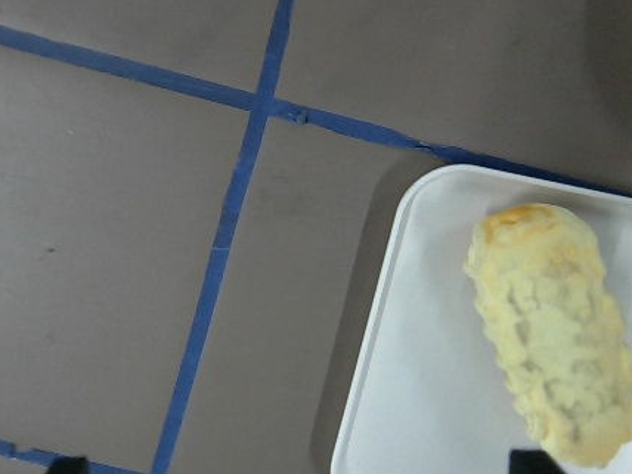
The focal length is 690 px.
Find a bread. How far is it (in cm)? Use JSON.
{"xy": [554, 324], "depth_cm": 35.5}
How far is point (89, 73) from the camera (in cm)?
36.8
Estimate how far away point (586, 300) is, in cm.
35.1
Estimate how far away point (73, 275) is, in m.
0.391
